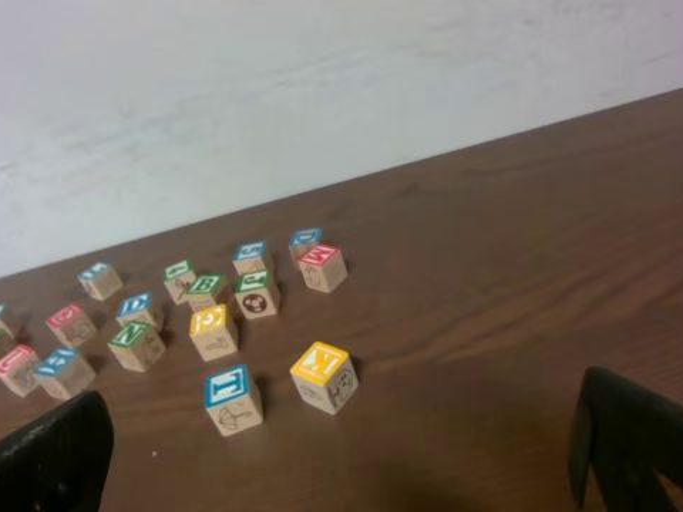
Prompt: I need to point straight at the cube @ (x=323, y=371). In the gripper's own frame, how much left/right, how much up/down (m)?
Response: left by 0.005 m, then down by 0.120 m

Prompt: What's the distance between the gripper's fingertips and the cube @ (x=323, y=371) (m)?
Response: approx. 0.204 m

